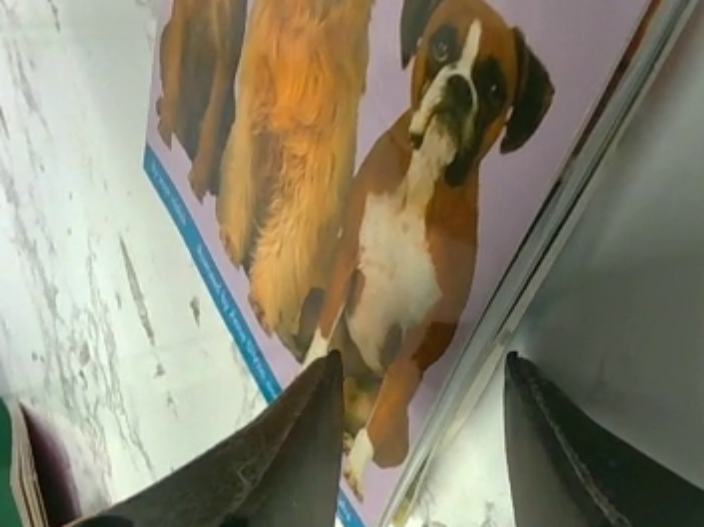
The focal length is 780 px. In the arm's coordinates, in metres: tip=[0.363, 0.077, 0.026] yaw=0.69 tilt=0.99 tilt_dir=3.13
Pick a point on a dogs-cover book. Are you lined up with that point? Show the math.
Dogs-cover book: pixel (395, 26)
Where the gripper would land, going straight down: (427, 375)
Error right in the image ≈ -0.007 m
Error up in the image ≈ 0.063 m
Image right, in the arm's axes = (cos(yaw), sin(yaw)) = (cos(0.69), sin(0.69)) = (0.771, 0.637)
Image up, in the arm's axes = (-sin(yaw), cos(yaw)) = (-0.637, 0.771)
Move = error right × image right + error up × image up = -0.007 × (0.771, 0.637) + 0.063 × (-0.637, 0.771) = (-0.046, 0.044) m
New position = tip + move = (0.363, 0.077) + (-0.046, 0.044) = (0.317, 0.121) m
Distance to move = √((-0.046)² + 0.044²) = 0.064 m
Lined up (within 0.02 m)? 0.064 ≥ 0.02, so no
